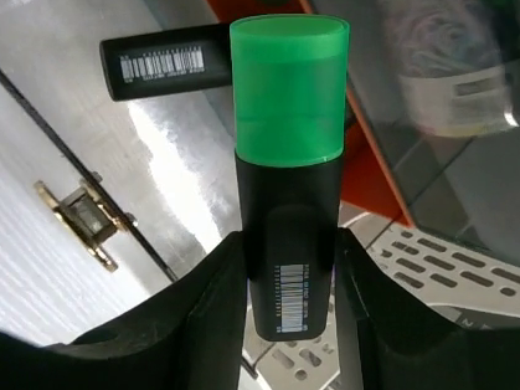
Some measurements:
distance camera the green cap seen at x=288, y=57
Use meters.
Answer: Around 0.102m.
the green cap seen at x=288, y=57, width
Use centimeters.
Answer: Something like 2.5cm.
